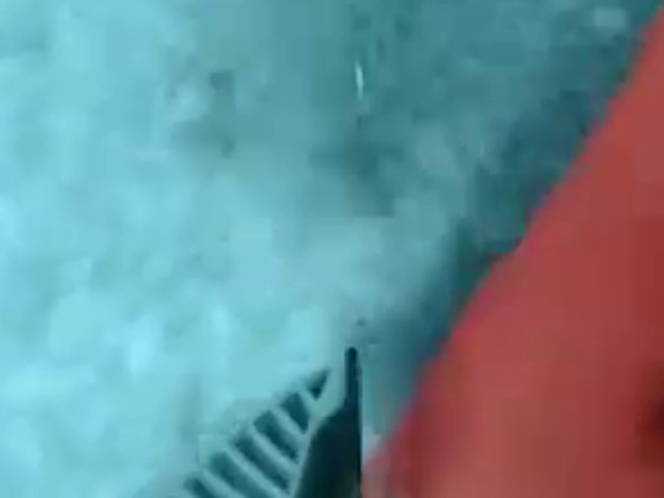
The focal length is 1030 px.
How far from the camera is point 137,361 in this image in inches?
6.17

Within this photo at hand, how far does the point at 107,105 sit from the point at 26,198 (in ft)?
0.060

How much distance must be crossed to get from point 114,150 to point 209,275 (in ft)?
0.072

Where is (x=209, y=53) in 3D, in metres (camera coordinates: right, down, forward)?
(-0.015, -0.025, 0.132)

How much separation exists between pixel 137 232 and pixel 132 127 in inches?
0.61

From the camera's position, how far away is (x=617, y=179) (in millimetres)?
135

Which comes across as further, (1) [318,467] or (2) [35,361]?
(2) [35,361]

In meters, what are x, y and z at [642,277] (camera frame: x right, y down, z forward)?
(0.043, 0.004, 0.138)

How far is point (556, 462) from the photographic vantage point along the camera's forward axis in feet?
0.478

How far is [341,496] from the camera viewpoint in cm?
12.0

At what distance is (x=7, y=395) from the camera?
16.1 cm

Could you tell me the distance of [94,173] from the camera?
14.2cm

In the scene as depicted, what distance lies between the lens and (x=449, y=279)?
0.147m

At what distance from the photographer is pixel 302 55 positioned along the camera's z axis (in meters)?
0.132

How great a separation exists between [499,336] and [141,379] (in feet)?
0.178

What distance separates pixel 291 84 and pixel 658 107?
0.048 m

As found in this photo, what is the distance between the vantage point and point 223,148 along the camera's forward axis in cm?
13.9

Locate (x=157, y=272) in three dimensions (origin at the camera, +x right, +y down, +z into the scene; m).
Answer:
(-0.024, 0.003, 0.149)

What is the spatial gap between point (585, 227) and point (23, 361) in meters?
0.084
